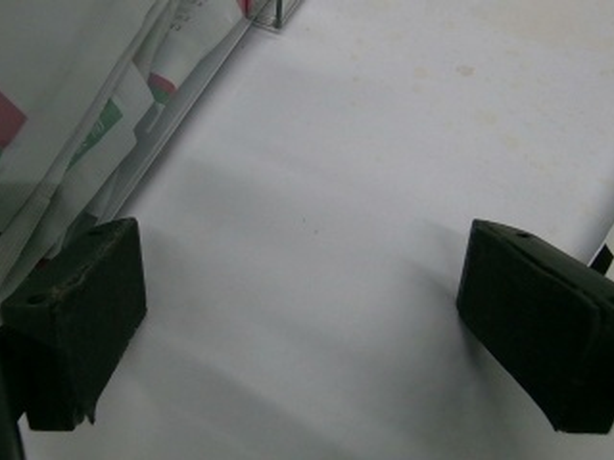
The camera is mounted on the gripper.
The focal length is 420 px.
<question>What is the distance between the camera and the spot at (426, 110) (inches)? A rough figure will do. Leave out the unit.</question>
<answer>5</answer>
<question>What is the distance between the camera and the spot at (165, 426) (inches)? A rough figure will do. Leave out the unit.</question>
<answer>3</answer>
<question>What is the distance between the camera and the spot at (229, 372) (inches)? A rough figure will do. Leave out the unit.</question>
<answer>4</answer>
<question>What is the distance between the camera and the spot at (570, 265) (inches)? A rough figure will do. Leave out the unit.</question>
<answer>3</answer>
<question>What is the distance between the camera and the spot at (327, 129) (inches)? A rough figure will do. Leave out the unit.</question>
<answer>5</answer>
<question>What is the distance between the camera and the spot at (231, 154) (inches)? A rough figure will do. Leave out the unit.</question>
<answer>5</answer>
